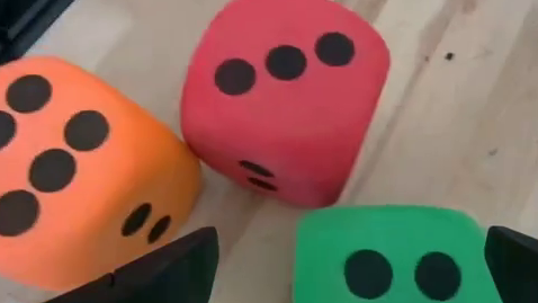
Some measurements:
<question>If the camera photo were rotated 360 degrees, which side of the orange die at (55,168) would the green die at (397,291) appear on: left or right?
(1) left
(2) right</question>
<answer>(2)</answer>
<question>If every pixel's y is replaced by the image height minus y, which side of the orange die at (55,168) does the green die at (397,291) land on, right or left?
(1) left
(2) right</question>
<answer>(2)</answer>
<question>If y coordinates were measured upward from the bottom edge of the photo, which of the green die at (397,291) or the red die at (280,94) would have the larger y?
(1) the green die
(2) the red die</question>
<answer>(2)</answer>
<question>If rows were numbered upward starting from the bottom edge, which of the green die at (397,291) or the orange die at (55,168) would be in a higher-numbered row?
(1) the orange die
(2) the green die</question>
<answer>(1)</answer>
